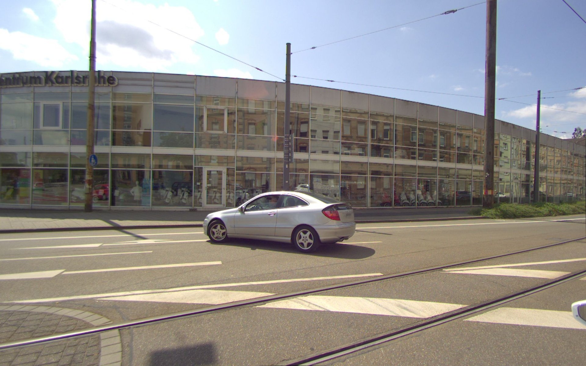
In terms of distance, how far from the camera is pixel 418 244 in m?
7.53

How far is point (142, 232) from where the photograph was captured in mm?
9172

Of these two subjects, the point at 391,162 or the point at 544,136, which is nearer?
the point at 391,162

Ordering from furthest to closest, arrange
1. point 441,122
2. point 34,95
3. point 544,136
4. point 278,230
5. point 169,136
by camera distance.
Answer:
point 544,136 > point 441,122 > point 34,95 > point 169,136 > point 278,230

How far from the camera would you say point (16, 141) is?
16226 mm

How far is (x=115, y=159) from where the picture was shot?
17.2 metres

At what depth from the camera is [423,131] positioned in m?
27.1

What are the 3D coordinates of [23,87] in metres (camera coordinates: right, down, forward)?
(-14.59, -5.07, 16.16)

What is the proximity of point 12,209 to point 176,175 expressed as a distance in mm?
19551

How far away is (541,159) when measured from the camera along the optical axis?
31362 mm

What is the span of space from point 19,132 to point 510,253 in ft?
78.0

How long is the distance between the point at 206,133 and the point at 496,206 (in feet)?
54.9

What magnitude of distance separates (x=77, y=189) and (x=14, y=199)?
2895 mm

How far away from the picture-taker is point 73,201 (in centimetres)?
1595

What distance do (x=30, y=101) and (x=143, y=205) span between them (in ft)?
26.7

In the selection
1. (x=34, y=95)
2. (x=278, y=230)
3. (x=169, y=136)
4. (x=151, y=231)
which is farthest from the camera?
(x=34, y=95)

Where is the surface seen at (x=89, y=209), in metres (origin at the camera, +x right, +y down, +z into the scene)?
(-9.41, 1.09, 13.76)

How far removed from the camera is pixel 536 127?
95.2 ft

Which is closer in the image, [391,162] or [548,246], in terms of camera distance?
[548,246]

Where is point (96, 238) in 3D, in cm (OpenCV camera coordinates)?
(-521, 135, 787)

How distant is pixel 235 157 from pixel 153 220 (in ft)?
24.1

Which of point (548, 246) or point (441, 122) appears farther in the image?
point (441, 122)

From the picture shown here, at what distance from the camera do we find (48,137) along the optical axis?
638 inches
